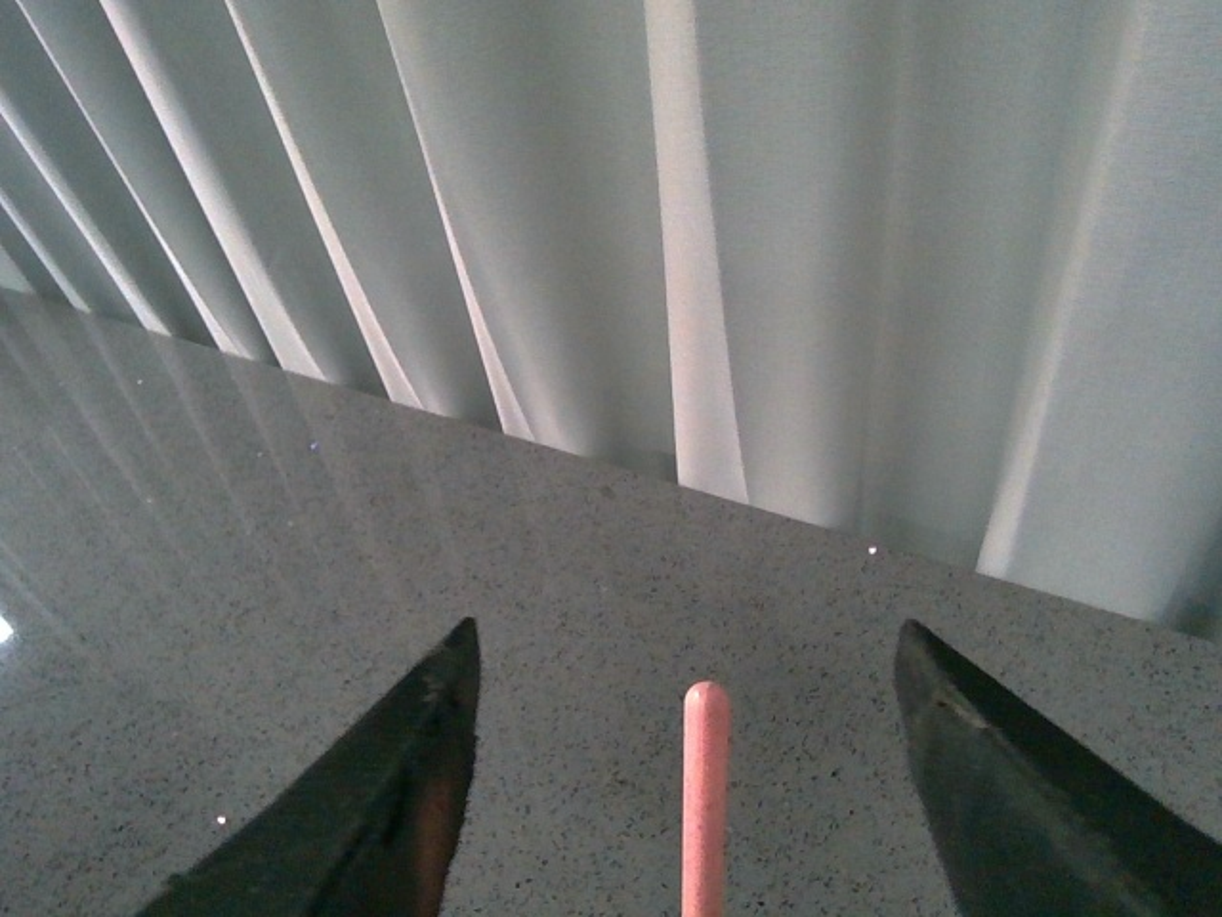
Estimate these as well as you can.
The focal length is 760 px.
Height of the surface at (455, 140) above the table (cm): 23
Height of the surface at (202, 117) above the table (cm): 25
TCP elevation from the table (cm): 25
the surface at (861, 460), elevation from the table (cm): 2
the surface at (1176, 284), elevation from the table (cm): 18
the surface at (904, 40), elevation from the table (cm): 26
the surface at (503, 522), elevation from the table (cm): 0
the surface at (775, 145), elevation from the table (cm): 23
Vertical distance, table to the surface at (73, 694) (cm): 0
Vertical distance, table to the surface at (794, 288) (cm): 16
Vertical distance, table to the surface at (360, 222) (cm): 18
